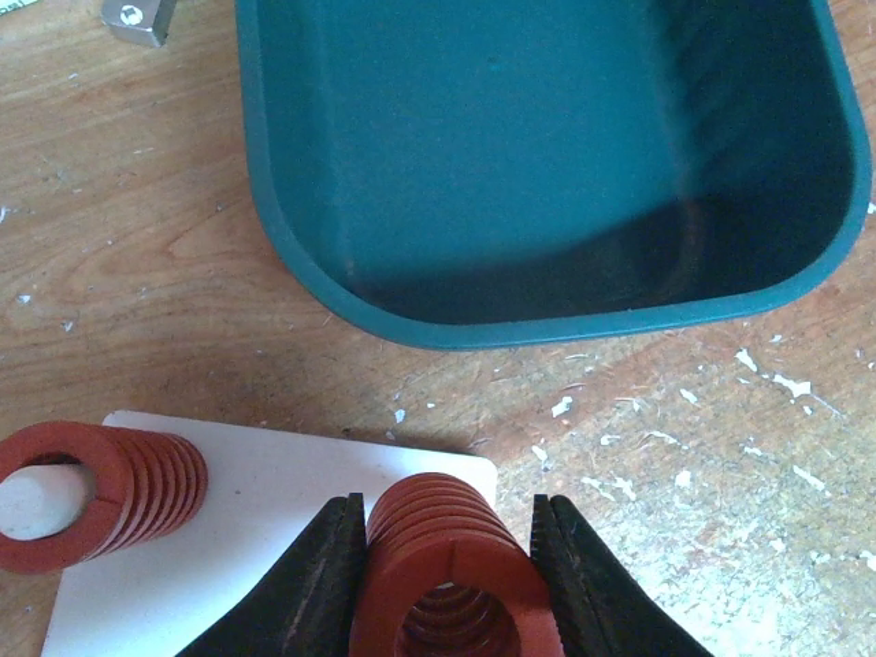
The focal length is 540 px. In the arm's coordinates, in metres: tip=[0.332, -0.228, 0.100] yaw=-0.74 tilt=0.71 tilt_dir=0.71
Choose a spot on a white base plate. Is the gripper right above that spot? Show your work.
White base plate: at (141, 601)
Spot straight below the gripper: (451, 522)
Gap right in the image ≈ -0.081 m
Gap up in the image ≈ -0.025 m
Image right, in the arm's axes = (cos(yaw), sin(yaw)) = (cos(-0.74), sin(-0.74)) = (0.738, -0.674)
Image up, in the arm's axes = (-sin(yaw), cos(yaw)) = (0.674, 0.738)
Move = gap right * image right + gap up * image up = -0.081 * (0.738, -0.674) + (-0.025) * (0.674, 0.738) = (-0.077, 0.036) m
New position = tip + move = (0.332, -0.228) + (-0.077, 0.036) = (0.255, -0.192) m
Length of the move = sqrt((-0.077)^2 + 0.036^2) = 0.085 m
Lined up (within 0.02 m)? 0.085 >= 0.02, so no
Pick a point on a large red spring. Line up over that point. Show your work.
Large red spring: at (151, 475)
Spot straight below the gripper: (451, 522)
Gap right in the image ≈ -0.066 m
Gap up in the image ≈ 0.009 m
Image right, in the arm's axes = (cos(yaw), sin(yaw)) = (cos(-0.74), sin(-0.74)) = (0.738, -0.674)
Image up, in the arm's axes = (-sin(yaw), cos(yaw)) = (0.674, 0.738)
Move = gap right * image right + gap up * image up = -0.066 * (0.738, -0.674) + 0.009 * (0.674, 0.738) = (-0.043, 0.051) m
New position = tip + move = (0.332, -0.228) + (-0.043, 0.051) = (0.289, -0.177) m
Length of the move = sqrt((-0.043)^2 + 0.051^2) = 0.067 m
Already lined up (within 0.02 m)? 0.067 >= 0.02, so no
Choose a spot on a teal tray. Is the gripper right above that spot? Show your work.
Teal tray: at (482, 171)
Spot straight below the gripper: (451, 522)
Gap right in the image ≈ 0.019 m
Gap up in the image ≈ 0.119 m
Image right, in the arm's axes = (cos(yaw), sin(yaw)) = (cos(-0.74), sin(-0.74)) = (0.738, -0.674)
Image up, in the arm's axes = (-sin(yaw), cos(yaw)) = (0.674, 0.738)
Move = gap right * image right + gap up * image up = 0.019 * (0.738, -0.674) + 0.119 * (0.674, 0.738) = (0.094, 0.075) m
New position = tip + move = (0.332, -0.228) + (0.094, 0.075) = (0.426, -0.153) m
Length of the move = sqrt(0.094^2 + 0.075^2) = 0.120 m
Lined up (within 0.02 m)? 0.120 >= 0.02, so no
